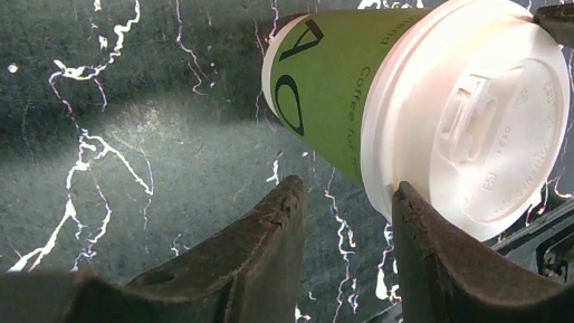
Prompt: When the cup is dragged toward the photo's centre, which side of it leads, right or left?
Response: left

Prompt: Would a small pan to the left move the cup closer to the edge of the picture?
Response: yes

